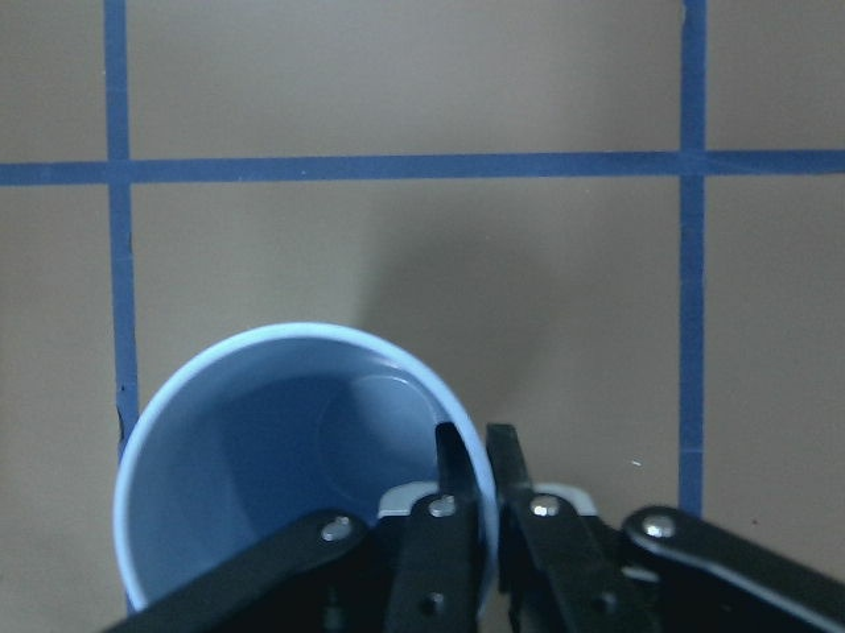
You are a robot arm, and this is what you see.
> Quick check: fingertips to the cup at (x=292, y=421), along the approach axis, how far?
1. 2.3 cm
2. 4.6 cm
2
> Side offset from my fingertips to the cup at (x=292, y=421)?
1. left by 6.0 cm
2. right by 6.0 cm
1
